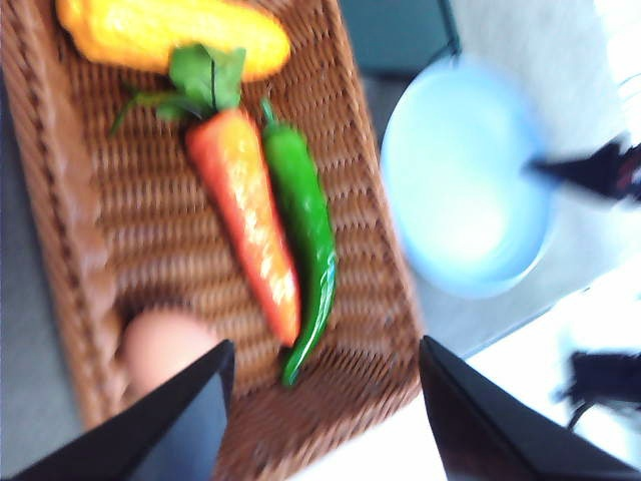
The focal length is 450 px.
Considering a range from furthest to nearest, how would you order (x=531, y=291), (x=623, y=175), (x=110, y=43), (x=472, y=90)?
(x=531, y=291)
(x=472, y=90)
(x=623, y=175)
(x=110, y=43)

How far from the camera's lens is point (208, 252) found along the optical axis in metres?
0.275

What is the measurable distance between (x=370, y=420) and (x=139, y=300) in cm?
14.6

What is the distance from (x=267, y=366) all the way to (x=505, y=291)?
28.7cm

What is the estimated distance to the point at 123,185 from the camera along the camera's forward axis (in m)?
0.250

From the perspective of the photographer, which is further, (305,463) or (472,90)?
(472,90)

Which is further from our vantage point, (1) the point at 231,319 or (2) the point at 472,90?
(2) the point at 472,90

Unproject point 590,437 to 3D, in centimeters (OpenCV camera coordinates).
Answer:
(29.8, 22.9, 53.0)

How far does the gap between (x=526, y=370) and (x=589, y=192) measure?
0.189 metres

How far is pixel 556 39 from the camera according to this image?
680mm

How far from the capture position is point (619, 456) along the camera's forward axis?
0.567m

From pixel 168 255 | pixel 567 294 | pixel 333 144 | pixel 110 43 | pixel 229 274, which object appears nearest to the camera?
pixel 110 43

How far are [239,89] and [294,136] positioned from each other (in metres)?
0.058

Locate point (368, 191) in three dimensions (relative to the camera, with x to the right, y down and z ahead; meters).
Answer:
(0.023, -0.031, 0.296)

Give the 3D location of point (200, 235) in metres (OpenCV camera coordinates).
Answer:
(-0.080, -0.002, 0.274)

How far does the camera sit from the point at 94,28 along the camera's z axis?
0.704 feet

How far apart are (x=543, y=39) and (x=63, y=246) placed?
683 millimetres

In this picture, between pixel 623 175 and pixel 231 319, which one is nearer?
pixel 231 319

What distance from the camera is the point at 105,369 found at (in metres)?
0.190

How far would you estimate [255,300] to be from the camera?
290mm

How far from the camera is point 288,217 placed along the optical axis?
0.295 metres

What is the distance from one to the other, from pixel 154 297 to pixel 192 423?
175 millimetres

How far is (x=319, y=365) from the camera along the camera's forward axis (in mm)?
311
